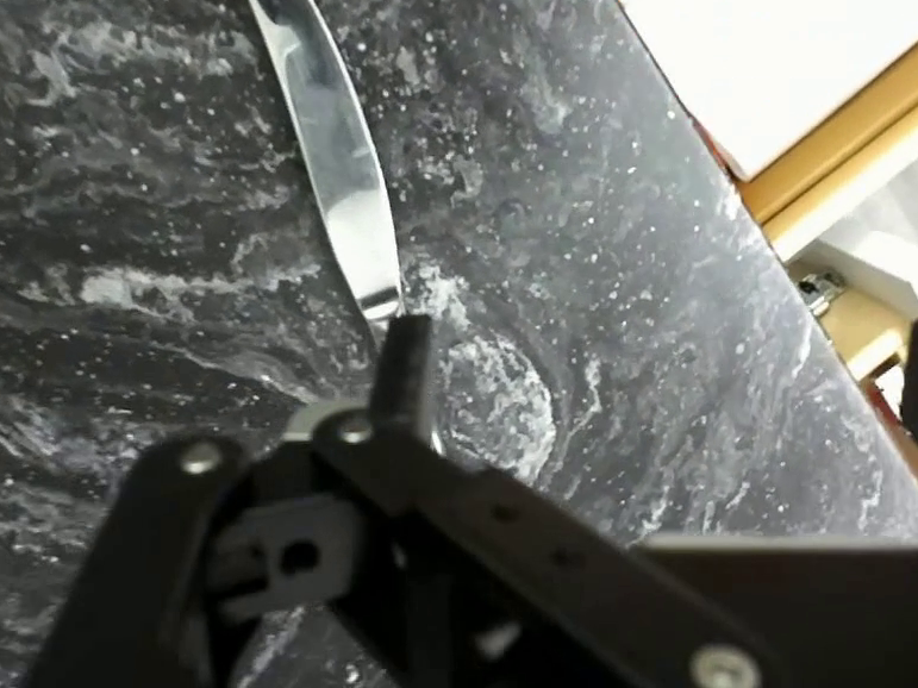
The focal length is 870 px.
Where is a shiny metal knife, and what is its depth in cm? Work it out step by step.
Location: (342, 162)
Endpoints: (298, 138), (363, 115)
Size in the image = sqrt((363 - 298)^2 + (138 - 115)^2) = 69 px
Actual size: about 2.0 cm
Depth = focal length * actual size / size in the image = 870 * 2.0 / 69 = 25.2 cm
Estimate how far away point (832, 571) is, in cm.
9.2
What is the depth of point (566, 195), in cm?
28.0
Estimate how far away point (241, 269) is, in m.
0.264
